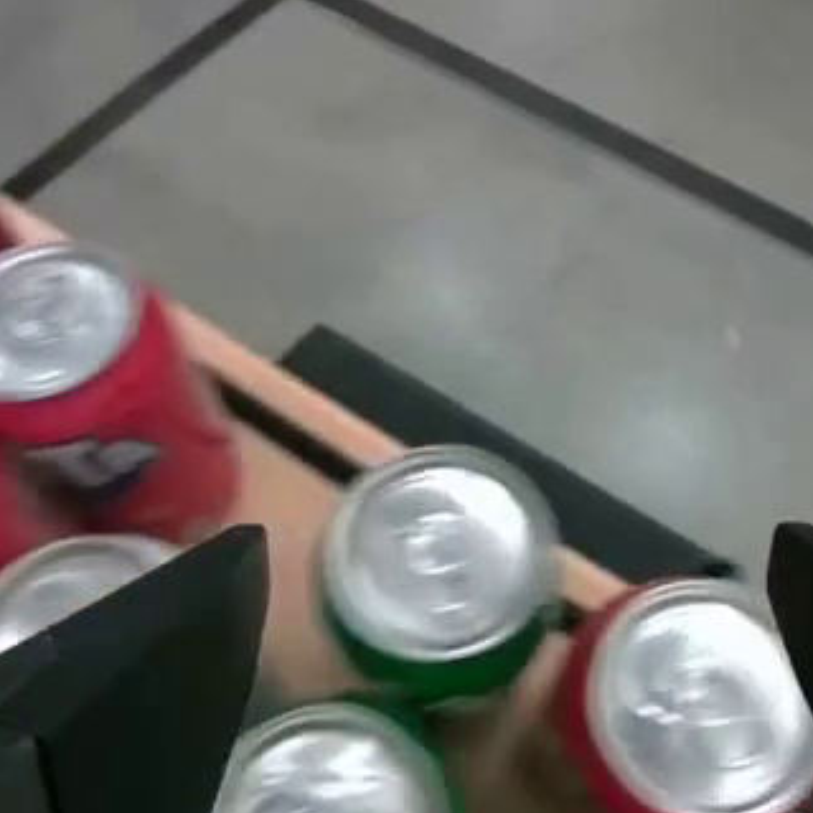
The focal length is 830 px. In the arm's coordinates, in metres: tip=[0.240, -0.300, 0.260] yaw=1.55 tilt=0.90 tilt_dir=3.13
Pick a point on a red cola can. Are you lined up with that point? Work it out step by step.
Red cola can: pixel (62, 359)
Going straight down, the gripper lands at: (497, 790)
Error right in the image ≈ -0.122 m
Error up in the image ≈ 0.093 m
Image right, in the arm's axes = (cos(yaw), sin(yaw)) = (cos(1.55), sin(1.55)) = (0.021, 1.000)
Image up, in the arm's axes = (-sin(yaw), cos(yaw)) = (-1.000, 0.021)
Move = error right × image right + error up × image up = -0.122 × (0.021, 1.000) + 0.093 × (-1.000, 0.021) = (-0.096, -0.120) m
Goal = tip + move = (0.240, -0.300) + (-0.096, -0.120) = (0.144, -0.420) m
Distance to move = √((-0.096)² + (-0.120)²) = 0.154 m
Lined up (within 0.02 m)? 0.154 ≥ 0.02, so no
